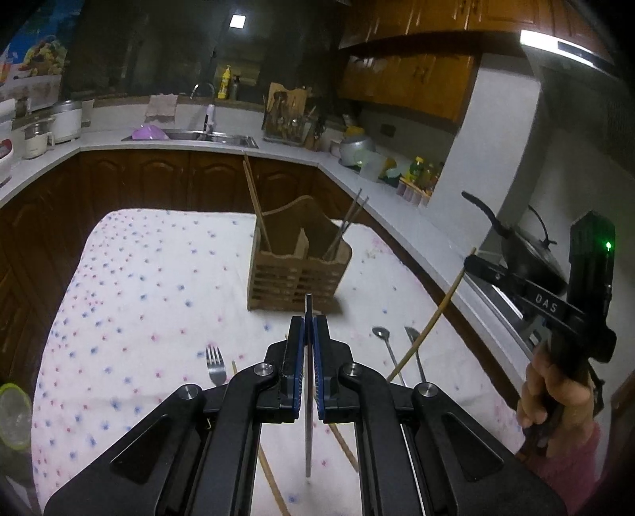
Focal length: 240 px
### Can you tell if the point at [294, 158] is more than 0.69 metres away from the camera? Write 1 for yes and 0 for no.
1

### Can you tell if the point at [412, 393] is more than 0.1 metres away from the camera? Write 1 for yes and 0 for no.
0

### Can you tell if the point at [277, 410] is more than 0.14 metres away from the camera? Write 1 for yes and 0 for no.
0

